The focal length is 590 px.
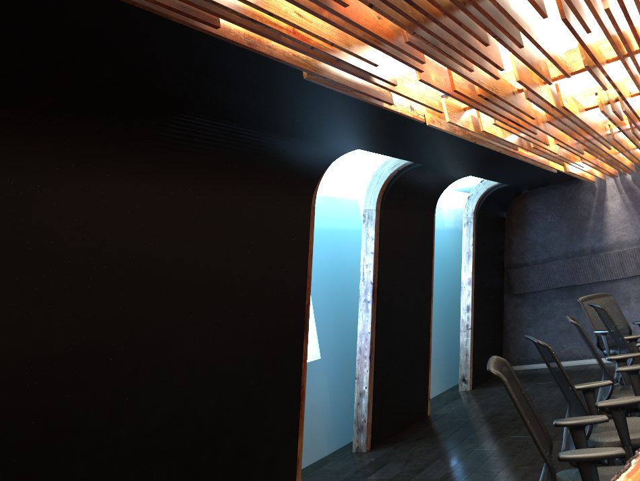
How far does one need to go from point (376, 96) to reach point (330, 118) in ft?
2.49

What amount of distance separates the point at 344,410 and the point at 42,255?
16.5 feet

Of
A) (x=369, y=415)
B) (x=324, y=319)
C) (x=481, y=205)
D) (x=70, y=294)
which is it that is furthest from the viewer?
(x=481, y=205)

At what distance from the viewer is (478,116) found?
5198 mm

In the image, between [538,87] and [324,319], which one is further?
[324,319]

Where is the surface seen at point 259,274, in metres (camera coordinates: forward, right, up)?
(5.34, -0.53, -0.29)

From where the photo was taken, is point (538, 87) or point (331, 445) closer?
point (538, 87)

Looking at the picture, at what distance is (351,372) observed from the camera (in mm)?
8111

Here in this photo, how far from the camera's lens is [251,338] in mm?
5314

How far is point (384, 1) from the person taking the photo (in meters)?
2.50

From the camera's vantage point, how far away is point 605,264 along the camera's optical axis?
10200 millimetres

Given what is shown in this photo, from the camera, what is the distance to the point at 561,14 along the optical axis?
9.95 feet

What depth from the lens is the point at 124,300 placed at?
416 cm

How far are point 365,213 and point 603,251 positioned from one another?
5.30 metres

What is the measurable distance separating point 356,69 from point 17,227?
7.13ft

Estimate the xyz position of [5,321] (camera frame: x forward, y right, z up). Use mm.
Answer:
(3491, -1802, -457)

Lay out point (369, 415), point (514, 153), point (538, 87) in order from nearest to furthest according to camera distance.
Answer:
1. point (538, 87)
2. point (514, 153)
3. point (369, 415)

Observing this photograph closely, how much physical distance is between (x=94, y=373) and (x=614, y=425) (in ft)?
11.4

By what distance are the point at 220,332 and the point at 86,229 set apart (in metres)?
1.55

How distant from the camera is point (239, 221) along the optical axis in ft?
16.6

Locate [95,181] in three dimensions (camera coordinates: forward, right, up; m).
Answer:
(3.86, -1.47, 0.39)

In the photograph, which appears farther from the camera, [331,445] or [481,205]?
[481,205]

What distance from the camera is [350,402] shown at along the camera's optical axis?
796cm
